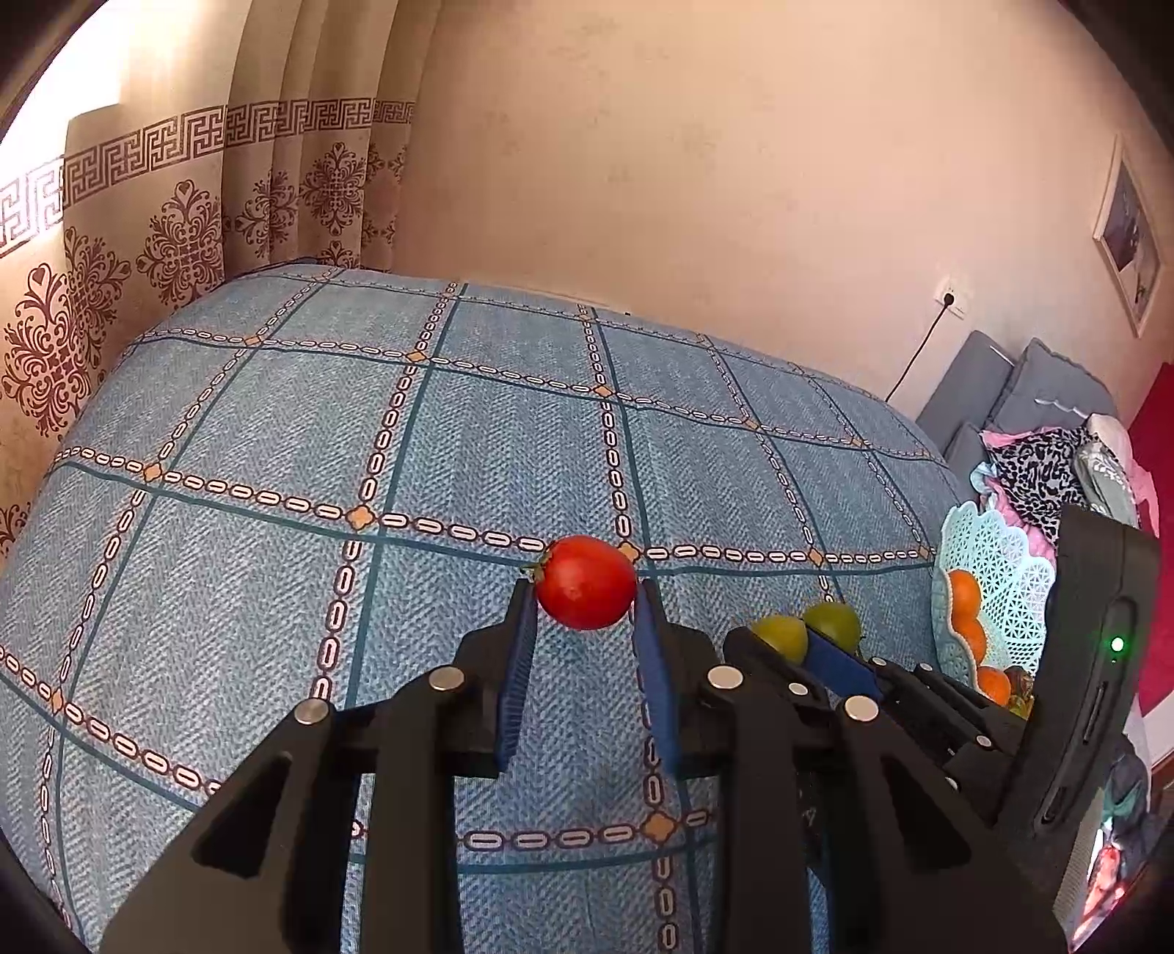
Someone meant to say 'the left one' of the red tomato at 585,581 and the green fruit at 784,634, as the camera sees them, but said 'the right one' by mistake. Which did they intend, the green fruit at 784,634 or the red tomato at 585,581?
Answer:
the red tomato
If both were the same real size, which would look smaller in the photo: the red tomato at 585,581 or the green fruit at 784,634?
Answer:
the green fruit
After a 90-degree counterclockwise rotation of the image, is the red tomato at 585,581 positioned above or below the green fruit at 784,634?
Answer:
below
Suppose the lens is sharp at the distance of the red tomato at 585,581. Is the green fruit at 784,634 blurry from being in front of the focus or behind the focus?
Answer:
behind the focus
